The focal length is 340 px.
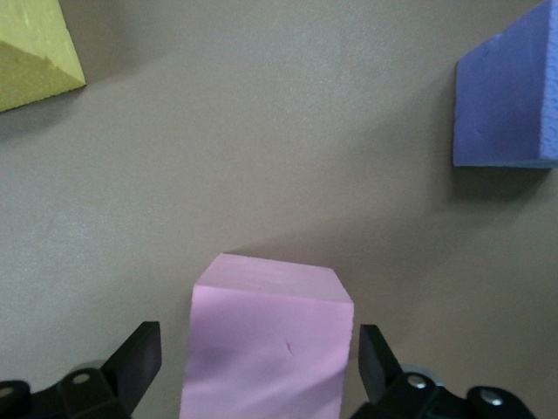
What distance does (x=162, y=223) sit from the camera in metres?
0.185

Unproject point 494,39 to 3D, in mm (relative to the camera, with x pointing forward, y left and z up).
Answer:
(152, -97, 79)

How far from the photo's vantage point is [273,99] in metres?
0.181

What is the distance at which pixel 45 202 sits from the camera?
182 mm

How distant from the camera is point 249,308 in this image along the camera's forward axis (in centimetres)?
12.4

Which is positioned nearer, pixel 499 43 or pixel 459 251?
pixel 499 43

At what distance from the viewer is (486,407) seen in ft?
0.303

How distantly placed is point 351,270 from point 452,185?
73mm

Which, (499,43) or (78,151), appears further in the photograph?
(78,151)

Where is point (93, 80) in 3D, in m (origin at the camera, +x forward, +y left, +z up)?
(0.178, 0.100, 0.070)

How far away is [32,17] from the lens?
0.147 metres

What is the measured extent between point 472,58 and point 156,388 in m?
0.246

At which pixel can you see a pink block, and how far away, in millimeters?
(268, 346), 125 millimeters

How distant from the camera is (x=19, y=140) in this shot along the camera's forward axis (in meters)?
0.179

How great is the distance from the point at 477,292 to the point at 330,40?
16.3 centimetres

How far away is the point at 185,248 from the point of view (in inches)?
7.33

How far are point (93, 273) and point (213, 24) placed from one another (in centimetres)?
14.9
